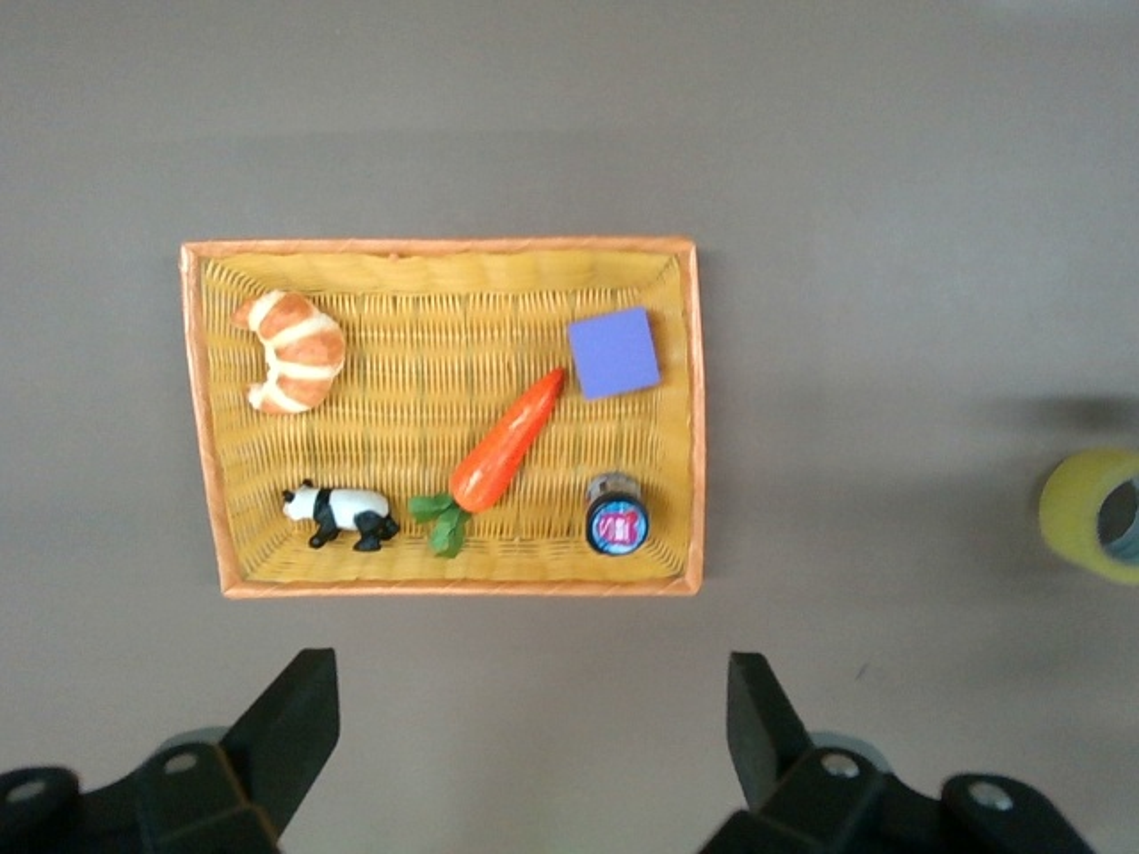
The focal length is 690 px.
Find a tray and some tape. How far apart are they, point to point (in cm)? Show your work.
Tray: at (700, 427), depth ≈ 53.6 cm
Tape: at (1097, 513), depth ≈ 57.1 cm
Offset in the image plane ≈ 34.6 cm
Depth offset = 57.1 - 53.6 = 3.5 cm
Total distance = √(offset in the image plane² + depth offset²) = √(34.6² + 3.5²) = 34.8 cm
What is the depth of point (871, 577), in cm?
62.9
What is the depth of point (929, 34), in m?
0.558
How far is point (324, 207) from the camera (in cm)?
57.5
